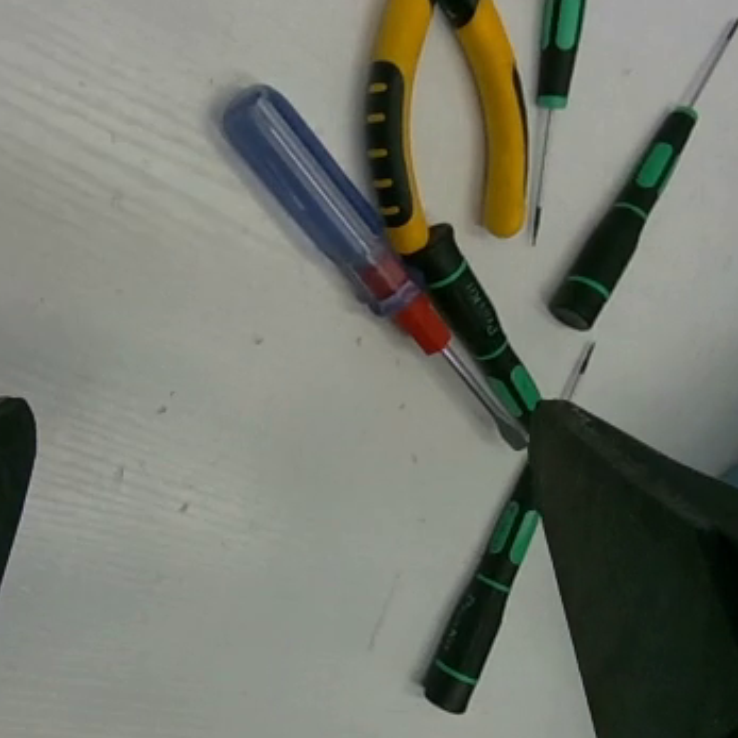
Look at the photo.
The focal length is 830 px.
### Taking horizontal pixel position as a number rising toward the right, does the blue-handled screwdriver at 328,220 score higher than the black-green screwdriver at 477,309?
no

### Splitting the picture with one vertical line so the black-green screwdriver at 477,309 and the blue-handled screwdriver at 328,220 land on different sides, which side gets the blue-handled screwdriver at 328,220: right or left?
left

